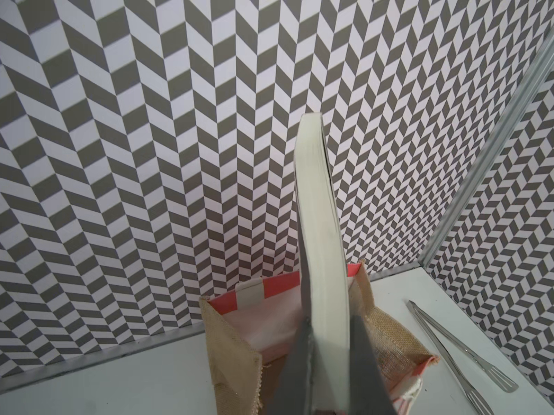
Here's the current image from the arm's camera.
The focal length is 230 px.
Query: What is the depth value of the spot at pixel column 208, row 143? Use a full sentence.
Result: The spot at pixel column 208, row 143 lies at roughly 33.3 cm from the camera.
Query: In this image, which is closer: the spot at pixel column 204, row 171 or the spot at pixel column 506, row 272? Use a full sentence.
Result: Depth-wise, of the spot at pixel column 204, row 171 and the spot at pixel column 506, row 272, the nearer is the spot at pixel column 204, row 171.
Query: Is the spot at pixel column 128, row 125 more distant from the camera than 16 cm?
Result: yes
Query: How far from the camera would you say the spot at pixel column 114, row 184 is? Use a full sentence.
Result: The estimated depth of the spot at pixel column 114, row 184 from the camera is 33.0 cm.
Query: How far does the spot at pixel column 378, row 154 lie from the point of view of this shot? Use a full sentence.
Result: Relative to the camera, the spot at pixel column 378, row 154 sits at a depth of 45.3 cm.
Query: Next, the distance between the spot at pixel column 114, row 184 and the spot at pixel column 204, row 171. Use a full sentence.
Result: The estimated distance from the spot at pixel column 204, row 171 to the spot at pixel column 114, row 184 is 11.2 cm.
